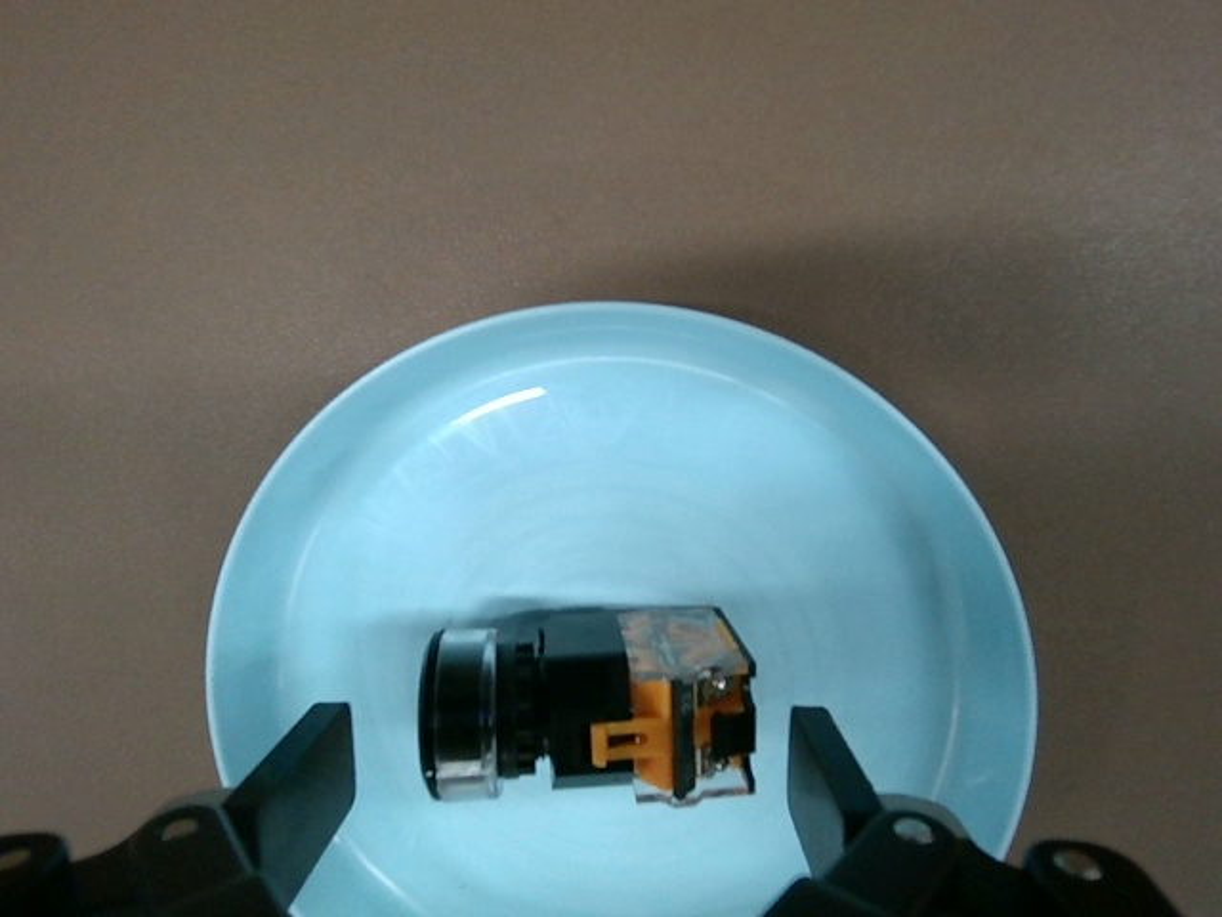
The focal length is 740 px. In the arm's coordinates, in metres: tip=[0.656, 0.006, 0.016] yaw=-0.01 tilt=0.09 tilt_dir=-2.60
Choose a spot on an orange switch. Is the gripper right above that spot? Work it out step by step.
Orange switch: at (594, 703)
Where the gripper would land: (570, 746)
Gap right in the picture ≈ 0.007 m
Gap up in the picture ≈ 0.018 m
Picture right, in the arm's axes = (cos(yaw), sin(yaw)) = (cos(-0.01), sin(-0.01)) = (1.000, -0.010)
Picture up, in the arm's axes = (-sin(yaw), cos(yaw)) = (0.010, 1.000)
Move = gap right × picture right + gap up × picture up = 0.007 × (1.000, -0.010) + 0.018 × (0.010, 1.000) = (0.007, 0.018) m
New position = tip + move = (0.656, 0.006) + (0.007, 0.018) = (0.663, 0.024) m
Distance to move = √(0.007² + 0.018²) = 0.019 m
Lined up (within 0.02 m)? 0.019 < 0.02, so yes
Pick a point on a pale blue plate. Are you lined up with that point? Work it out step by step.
Pale blue plate: at (631, 440)
Where the gripper would land: (570, 746)
Gap right in the picture ≈ 0.013 m
Gap up in the picture ≈ 0.067 m
Picture right, in the arm's axes = (cos(yaw), sin(yaw)) = (cos(-0.01), sin(-0.01)) = (1.000, -0.010)
Picture up, in the arm's axes = (-sin(yaw), cos(yaw)) = (0.010, 1.000)
Move = gap right × picture right + gap up × picture up = 0.013 × (1.000, -0.010) + 0.067 × (0.010, 1.000) = (0.014, 0.067) m
New position = tip + move = (0.656, 0.006) + (0.014, 0.067) = (0.670, 0.073) m
Distance to move = √(0.014² + 0.067²) = 0.068 m
Lined up (within 0.02 m)? 0.068 ≥ 0.02, so no
